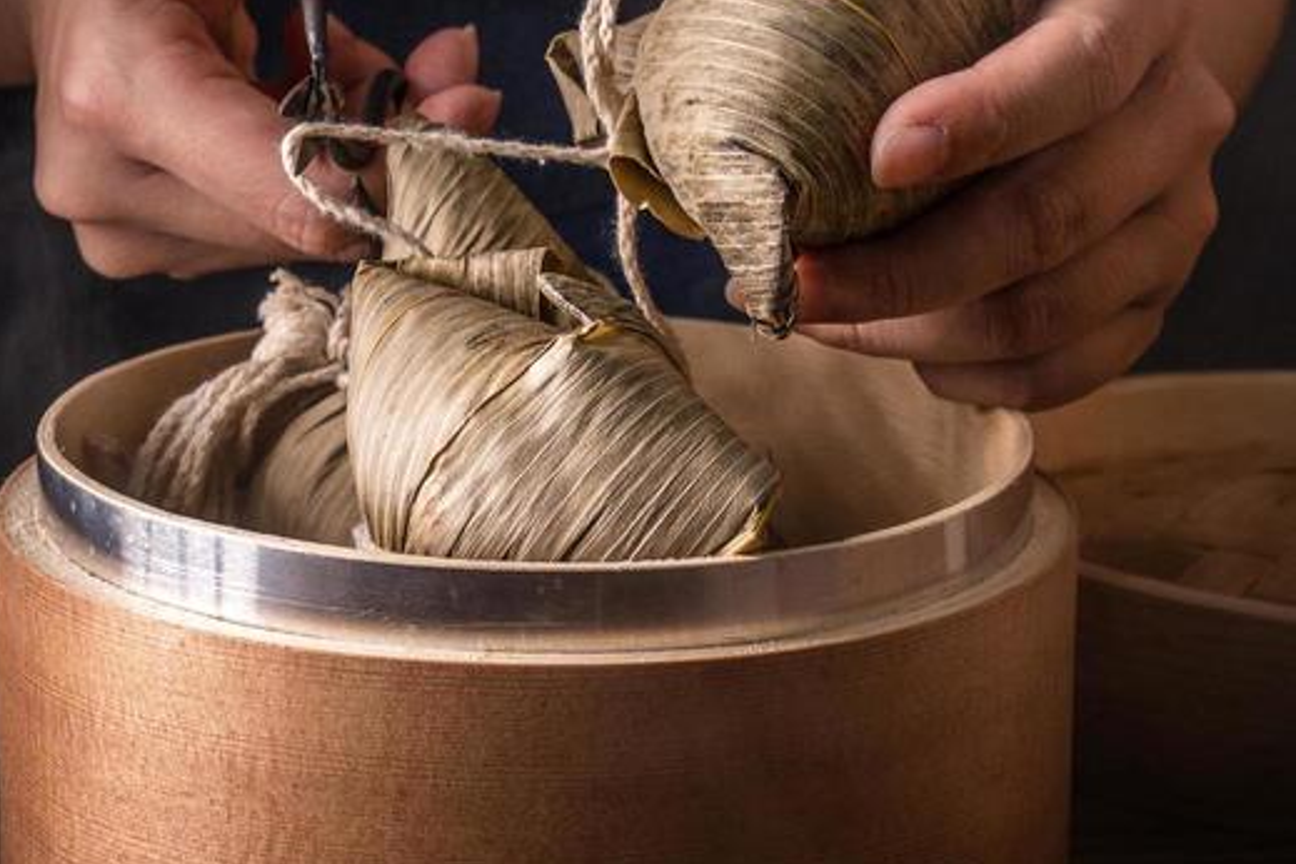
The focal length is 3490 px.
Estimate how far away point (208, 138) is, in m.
0.769
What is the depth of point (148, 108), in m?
0.790
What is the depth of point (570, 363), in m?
0.669
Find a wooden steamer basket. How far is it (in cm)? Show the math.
Position in the image: (548, 752)
Edge pixels: (1, 775), (1065, 730)
Size in pixels = √((1065 - 1)² + (775 - 730)²) = 1065 px
Real size ≈ 19.3 cm
Distance from the camera = focal length × real size / size in pixels = 3490 × 19.3 / 1065 = 63.2 cm
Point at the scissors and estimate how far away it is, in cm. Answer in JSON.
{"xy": [313, 23], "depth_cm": 76.2}
